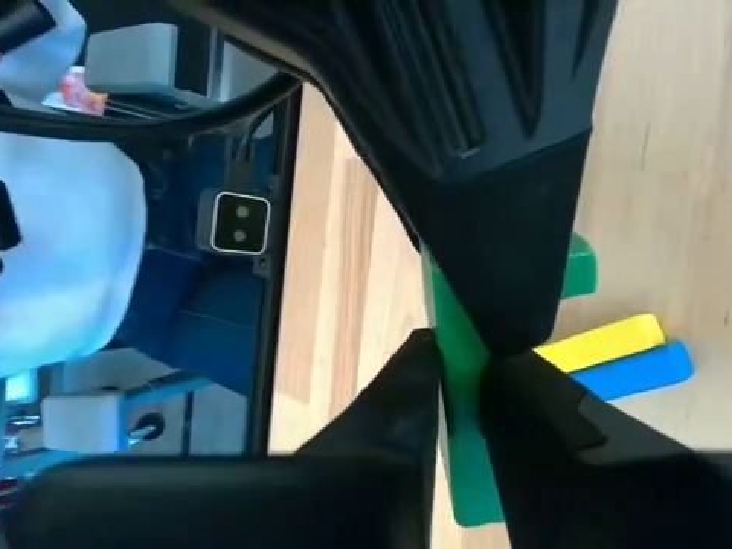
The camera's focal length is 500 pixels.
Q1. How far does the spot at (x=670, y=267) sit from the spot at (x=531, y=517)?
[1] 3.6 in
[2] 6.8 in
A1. [2] 6.8 in

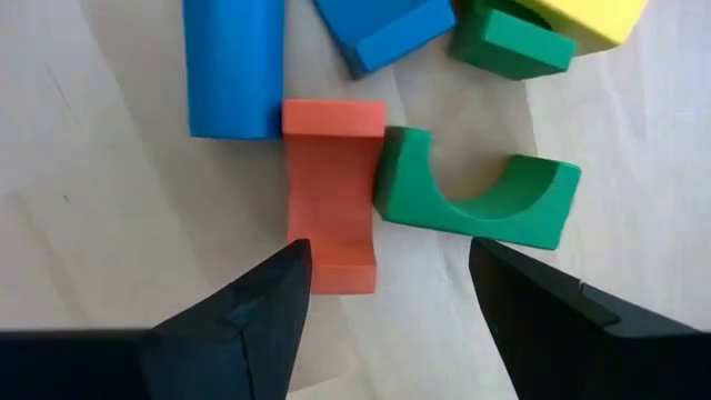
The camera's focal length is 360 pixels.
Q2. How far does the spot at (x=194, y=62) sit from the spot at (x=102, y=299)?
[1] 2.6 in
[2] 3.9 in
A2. [2] 3.9 in

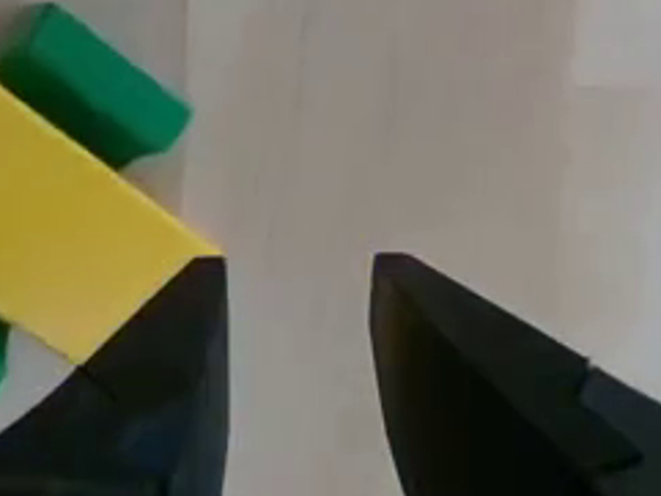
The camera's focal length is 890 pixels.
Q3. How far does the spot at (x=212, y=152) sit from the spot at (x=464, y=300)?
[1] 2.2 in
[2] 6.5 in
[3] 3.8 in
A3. [3] 3.8 in

